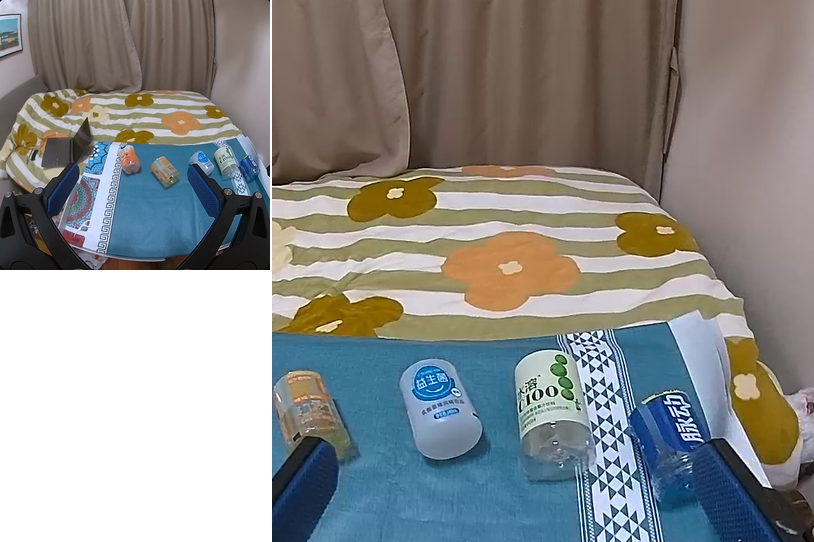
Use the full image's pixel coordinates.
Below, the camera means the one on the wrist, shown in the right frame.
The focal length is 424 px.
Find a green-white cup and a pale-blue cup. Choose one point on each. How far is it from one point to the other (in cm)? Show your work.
Green-white cup: at (552, 404), depth ~ 34.8 cm
Pale-blue cup: at (439, 408), depth ~ 34.6 cm
Offset in the image plane ~ 9.5 cm
Depth offset = 34.8 - 34.6 = 0.2 cm
Total distance = sqrt(offset in the image plane**2 + depth offset**2) = sqrt(9.5**2 + 0.2**2) = 9.5 cm
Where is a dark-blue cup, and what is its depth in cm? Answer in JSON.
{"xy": [673, 439], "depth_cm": 32.4}
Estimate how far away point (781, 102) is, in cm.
72.6
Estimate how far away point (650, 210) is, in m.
1.146
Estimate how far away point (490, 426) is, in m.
0.403
